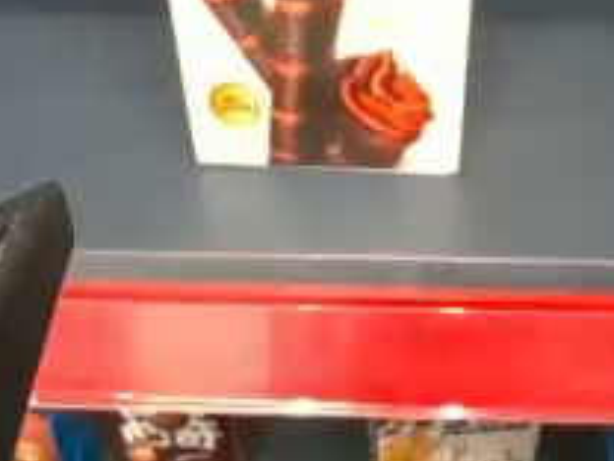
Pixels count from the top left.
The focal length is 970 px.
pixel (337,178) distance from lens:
11.2 inches
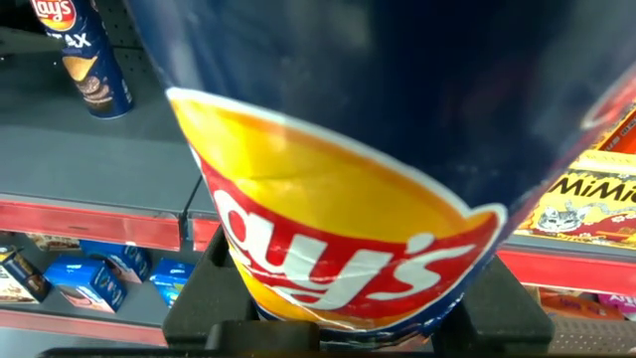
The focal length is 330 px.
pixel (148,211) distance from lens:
14.6 inches
